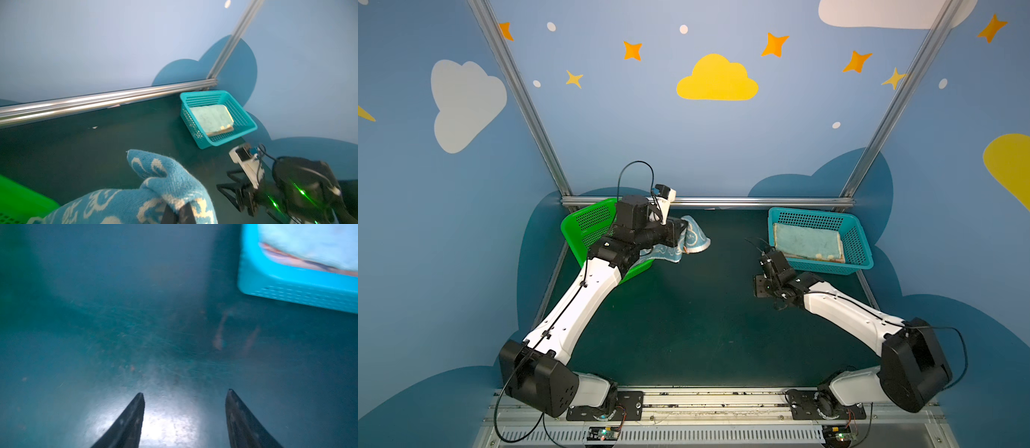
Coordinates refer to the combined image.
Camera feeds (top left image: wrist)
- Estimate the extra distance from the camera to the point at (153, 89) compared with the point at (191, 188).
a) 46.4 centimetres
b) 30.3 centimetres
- a) 46.4 centimetres
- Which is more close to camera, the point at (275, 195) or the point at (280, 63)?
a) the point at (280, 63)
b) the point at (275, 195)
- b) the point at (275, 195)
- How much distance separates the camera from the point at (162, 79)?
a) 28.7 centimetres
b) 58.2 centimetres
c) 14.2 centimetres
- b) 58.2 centimetres
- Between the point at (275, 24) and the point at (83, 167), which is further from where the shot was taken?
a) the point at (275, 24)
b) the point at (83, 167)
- a) the point at (275, 24)
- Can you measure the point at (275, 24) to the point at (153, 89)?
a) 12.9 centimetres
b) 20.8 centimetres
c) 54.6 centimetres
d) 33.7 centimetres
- c) 54.6 centimetres
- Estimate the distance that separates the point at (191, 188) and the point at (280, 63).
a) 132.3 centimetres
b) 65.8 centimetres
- b) 65.8 centimetres
